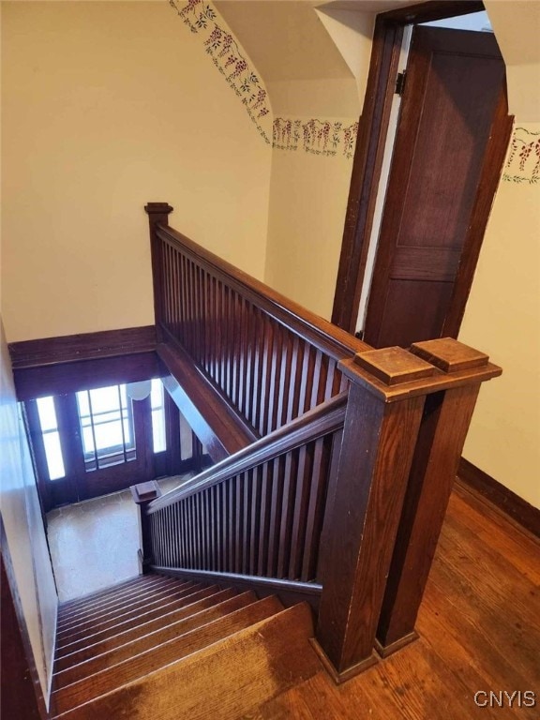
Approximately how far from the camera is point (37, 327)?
118 inches

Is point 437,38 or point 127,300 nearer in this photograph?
point 437,38

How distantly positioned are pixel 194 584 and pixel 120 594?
89 centimetres

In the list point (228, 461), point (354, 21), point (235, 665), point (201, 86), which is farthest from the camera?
point (201, 86)

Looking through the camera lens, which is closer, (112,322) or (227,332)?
(227,332)

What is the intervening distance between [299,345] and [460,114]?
5.87 ft

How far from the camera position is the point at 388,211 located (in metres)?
2.54

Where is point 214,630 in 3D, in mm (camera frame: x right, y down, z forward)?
(-185, 897, 1461)

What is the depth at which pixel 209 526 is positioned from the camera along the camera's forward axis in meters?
2.10

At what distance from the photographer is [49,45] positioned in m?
2.44

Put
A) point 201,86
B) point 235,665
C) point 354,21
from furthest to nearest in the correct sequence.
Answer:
point 201,86, point 354,21, point 235,665

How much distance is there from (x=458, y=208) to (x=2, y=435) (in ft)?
8.38

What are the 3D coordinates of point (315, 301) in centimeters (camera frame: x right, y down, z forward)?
(31, -40, 303)

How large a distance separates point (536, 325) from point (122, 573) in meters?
4.06

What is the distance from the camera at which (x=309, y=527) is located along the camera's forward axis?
52.9 inches

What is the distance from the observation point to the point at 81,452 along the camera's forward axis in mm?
4816

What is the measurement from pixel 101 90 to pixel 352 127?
151 centimetres

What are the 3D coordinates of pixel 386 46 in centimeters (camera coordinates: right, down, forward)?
(59, -159, 223)

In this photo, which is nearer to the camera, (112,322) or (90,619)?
(90,619)

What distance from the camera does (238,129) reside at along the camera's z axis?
308cm

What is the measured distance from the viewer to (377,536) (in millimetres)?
1079

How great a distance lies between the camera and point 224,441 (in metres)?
2.20

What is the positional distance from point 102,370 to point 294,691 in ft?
8.18
